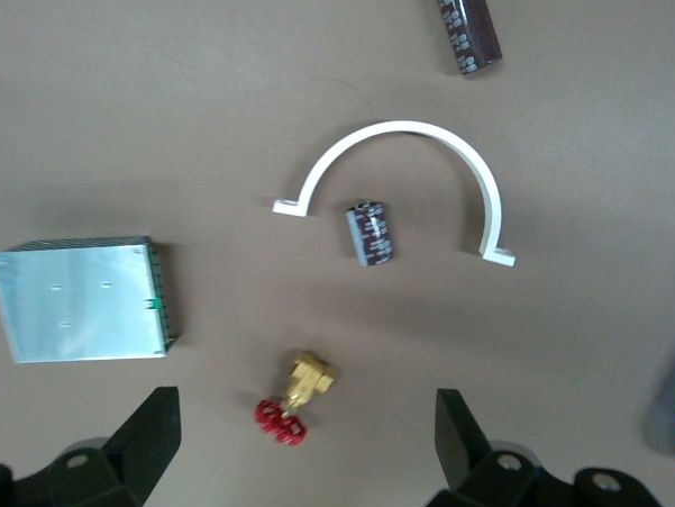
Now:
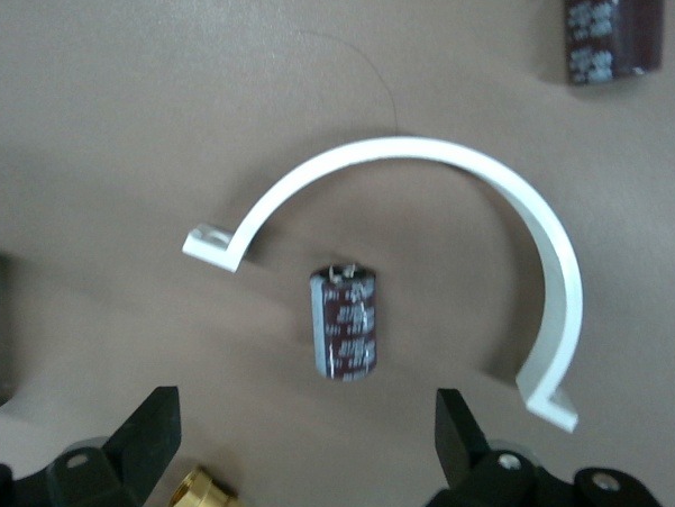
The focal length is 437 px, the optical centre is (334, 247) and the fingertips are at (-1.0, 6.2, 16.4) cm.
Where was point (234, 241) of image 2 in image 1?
[301, 200]
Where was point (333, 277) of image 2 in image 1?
[358, 208]
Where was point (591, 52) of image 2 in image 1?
[465, 57]
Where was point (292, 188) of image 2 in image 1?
[326, 164]
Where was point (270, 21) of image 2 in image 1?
[293, 79]
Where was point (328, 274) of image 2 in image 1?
[355, 208]
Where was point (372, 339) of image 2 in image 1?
[388, 239]
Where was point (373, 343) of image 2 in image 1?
[389, 241]
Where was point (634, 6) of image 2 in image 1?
[476, 32]
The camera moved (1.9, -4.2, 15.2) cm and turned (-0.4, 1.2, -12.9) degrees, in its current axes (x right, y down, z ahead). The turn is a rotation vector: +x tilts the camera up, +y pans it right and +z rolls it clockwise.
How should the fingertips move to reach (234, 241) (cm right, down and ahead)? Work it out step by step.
Match in image 1: (301, 200)
Lens distortion: small
Corrected for the turn = (301, 200) rotated by (0.4, -1.2, 12.9) degrees = (304, 190)
Parallax in x = 304 - 234 = 70 px
Pixels from centre = 304 - 334 = -30 px
Depth = (focal length * move right - pixels from centre * move ahead) / parallax = (437 * 1.9 - (-30) * 15.2) / 70 = (830.3 - (-456)) / 70 = 1286.3 / 70 = 18.4 cm
Right of the camera = (x - centre x) * depth / focal length = (234 - 334) * 18.4 / 437 = -4.2 cm
Down from the camera = (y - centre y) * depth / focal length = (241 - 247) * 18.4 / 437 = -0.3 cm
Offset = (right, down, depth) - fingertips = (-4.2, -0.3, 18.4) - (-1.0, 6.2, 16.4) = (-3.2, -6.5, 2.0) cm
Is that point where the fingertips would close? no
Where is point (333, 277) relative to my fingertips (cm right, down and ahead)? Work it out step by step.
Match in image 1: (358, 208)
Lens distortion: small
Corrected for the turn = (358, 208) rotated by (0.4, -1.2, 12.9) degrees = (357, 210)
Parallax in y = 210 - 277 = -67 px
Pixels from centre = 210 - 247 = -37 px
Depth = (focal length * move down - pixels from centre * move ahead) / parallax = (437 * (-4.2) - (-37) * 15.2) / (-67) = (-1835.4 - (-562.4)) / (-67) = -1273 / (-67) = 19.0 cm
Right of the camera = (x - centre x) * depth / focal length = (333 - 334) * 19.0 / 437 = 0.0 cm
Down from the camera = (y - centre y) * depth / focal length = (277 - 247) * 19.0 / 437 = 1.3 cm
Offset = (right, down, depth) - fingertips = (0.0, 1.3, 19.0) - (-1.0, 6.2, 16.4) = (1.0, -4.9, 2.6) cm
Is that point where the fingertips would close? no
